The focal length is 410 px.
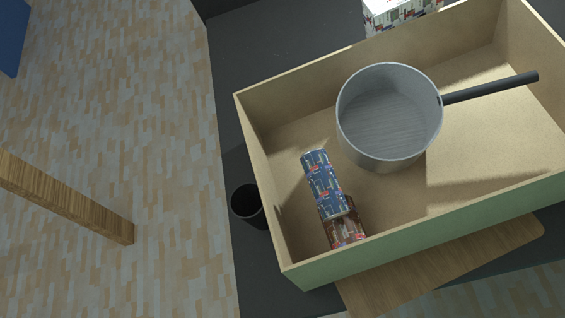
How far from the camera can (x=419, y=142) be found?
2.843 feet

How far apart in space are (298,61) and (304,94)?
19.8 centimetres

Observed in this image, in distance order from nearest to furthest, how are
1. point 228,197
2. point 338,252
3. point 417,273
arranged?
point 338,252 < point 417,273 < point 228,197

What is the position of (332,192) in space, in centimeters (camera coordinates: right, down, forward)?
(9.1, 6.1, 74.4)

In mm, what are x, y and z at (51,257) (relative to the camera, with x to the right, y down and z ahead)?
(-1159, 495, 2057)

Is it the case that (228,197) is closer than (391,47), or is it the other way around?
(391,47)

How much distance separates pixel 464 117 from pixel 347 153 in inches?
10.83

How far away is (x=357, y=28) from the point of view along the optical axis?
1.096m

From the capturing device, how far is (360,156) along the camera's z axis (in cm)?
78.7

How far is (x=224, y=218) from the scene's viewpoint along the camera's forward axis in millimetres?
1899

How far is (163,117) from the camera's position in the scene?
230.0cm

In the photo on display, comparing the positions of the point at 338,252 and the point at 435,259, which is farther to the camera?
the point at 435,259

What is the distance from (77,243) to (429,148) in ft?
6.034

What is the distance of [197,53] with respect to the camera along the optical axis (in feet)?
8.103

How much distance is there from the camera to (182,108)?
229.4 centimetres

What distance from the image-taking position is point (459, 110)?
0.901 m

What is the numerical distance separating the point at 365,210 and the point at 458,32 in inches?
17.36

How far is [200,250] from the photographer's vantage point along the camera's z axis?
6.094 feet

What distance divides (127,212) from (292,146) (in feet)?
4.554

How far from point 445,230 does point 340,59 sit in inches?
15.86

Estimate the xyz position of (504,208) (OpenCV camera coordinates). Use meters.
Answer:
(0.381, 0.085, 0.704)

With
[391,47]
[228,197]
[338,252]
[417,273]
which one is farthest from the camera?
[228,197]
